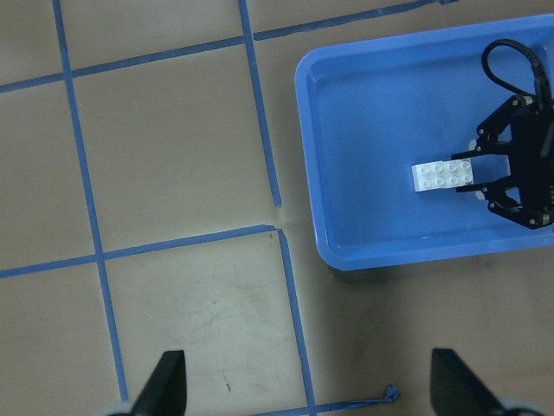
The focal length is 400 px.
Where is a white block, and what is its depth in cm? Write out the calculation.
Position in the image: (451, 173)
Edge pixels: (412, 177), (472, 171)
Size in the image = sqrt((472 - 412)**2 + (177 - 171)**2) = 60 px
Actual size ~ 6.8 cm
Depth = focal length * actual size / size in the image = 400 * 6.8 / 60 = 45.3 cm
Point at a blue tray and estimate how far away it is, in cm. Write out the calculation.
Position in the image: (389, 104)
Edge pixels: (422, 33), (451, 257)
Size in the image = sqrt((451 - 422)**2 + (257 - 33)**2) = 226 px
Actual size ~ 26.5 cm
Depth = focal length * actual size / size in the image = 400 * 26.5 / 226 = 46.9 cm
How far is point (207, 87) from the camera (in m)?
0.515
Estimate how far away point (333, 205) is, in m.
0.508
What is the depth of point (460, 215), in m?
0.498
